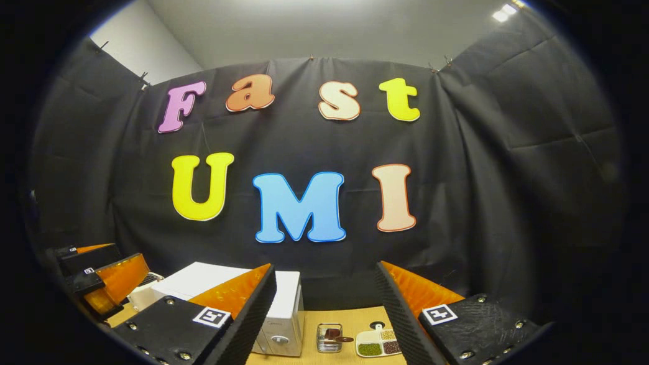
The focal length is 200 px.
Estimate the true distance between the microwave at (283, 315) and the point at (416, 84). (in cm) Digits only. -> 123.5
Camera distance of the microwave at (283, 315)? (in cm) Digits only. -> 35.6
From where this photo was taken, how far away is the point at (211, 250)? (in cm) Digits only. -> 69.5
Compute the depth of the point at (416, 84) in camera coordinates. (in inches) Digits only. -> 34.1
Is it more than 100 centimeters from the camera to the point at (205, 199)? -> No
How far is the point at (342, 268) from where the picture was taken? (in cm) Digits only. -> 74.7
